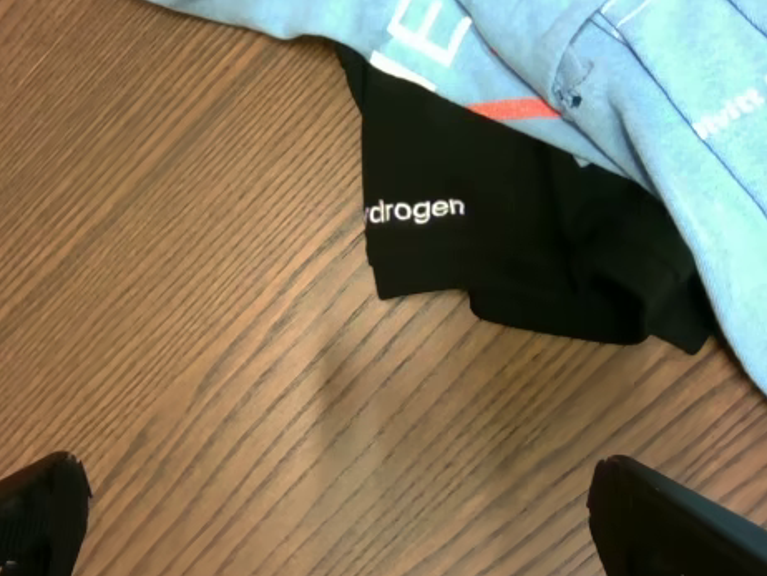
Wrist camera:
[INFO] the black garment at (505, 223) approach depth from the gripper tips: 13 cm.
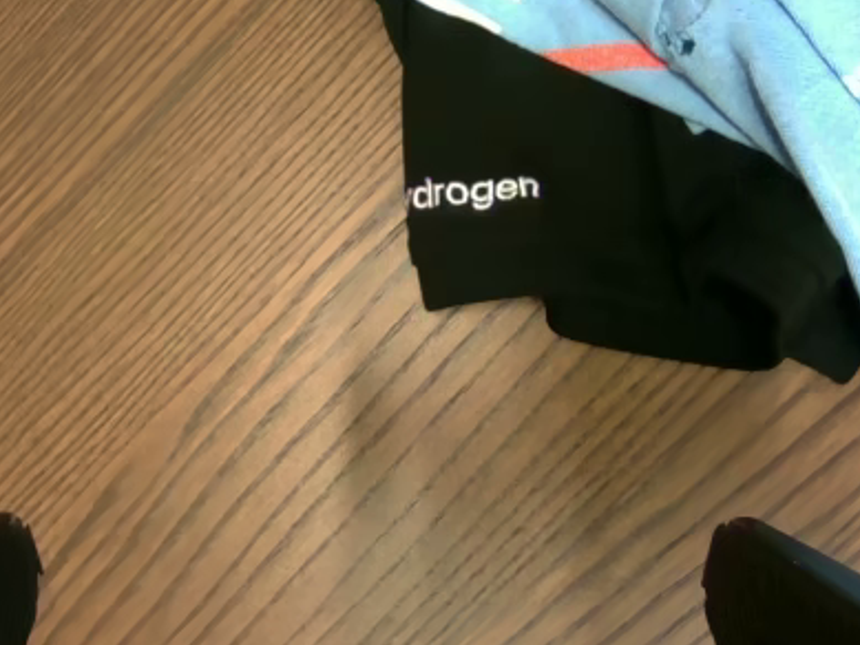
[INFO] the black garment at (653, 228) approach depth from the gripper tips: 13 cm.
